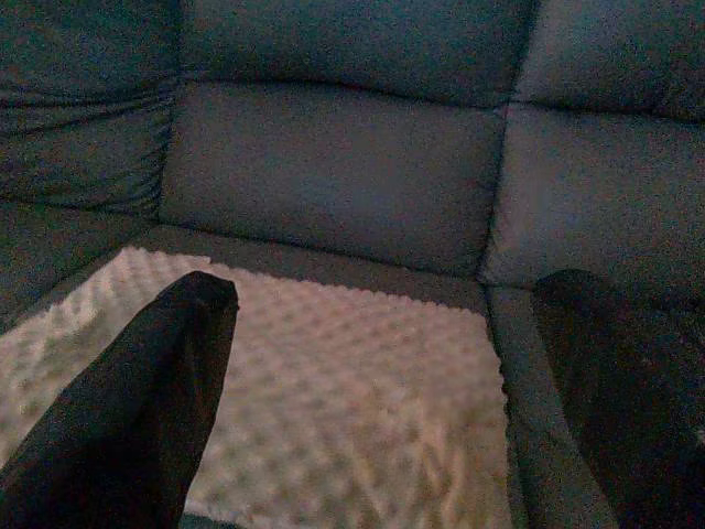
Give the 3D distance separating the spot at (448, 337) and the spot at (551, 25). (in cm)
Looks like 45.9 centimetres.
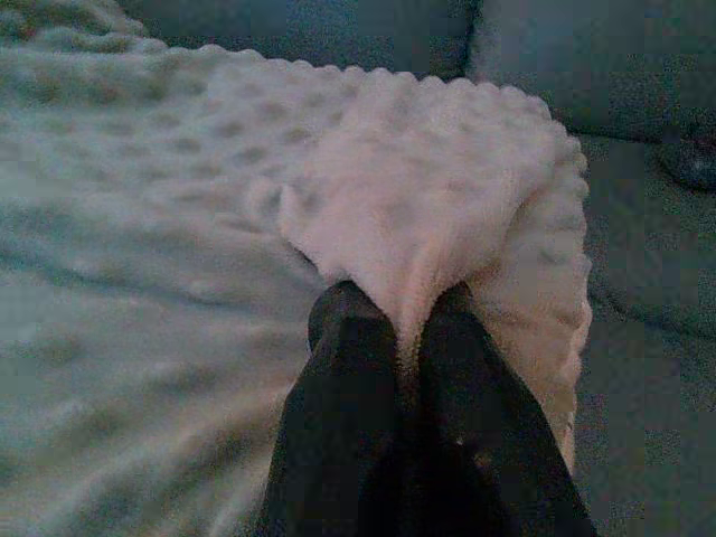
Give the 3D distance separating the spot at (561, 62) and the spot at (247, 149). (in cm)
Looks like 51.3 centimetres.
